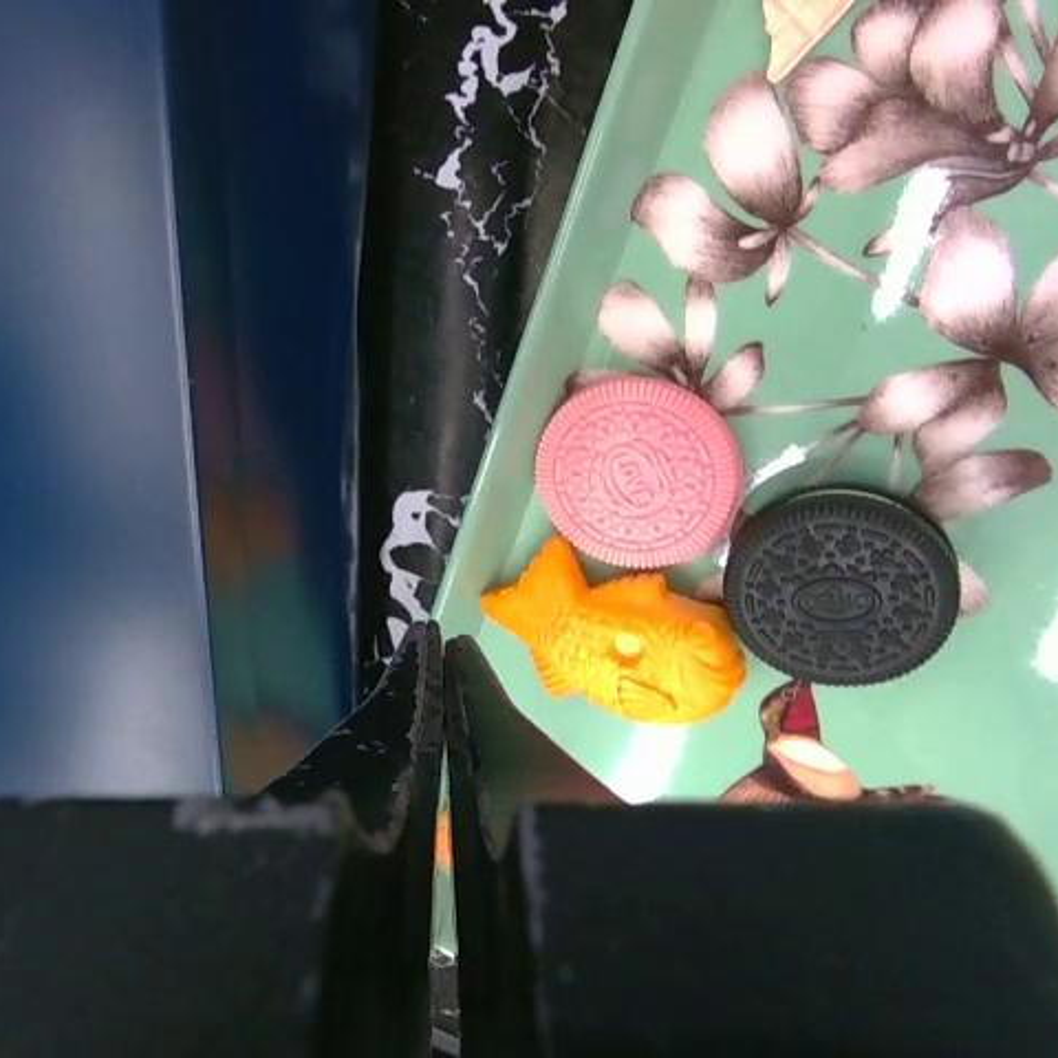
in the frame, does the pink disc @ 638,472 sit left or right of the black disc @ 838,574? Format: JSON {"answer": "left"}
Check this for me: is the pink disc @ 638,472 wider than 18 mm? Format: JSON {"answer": true}
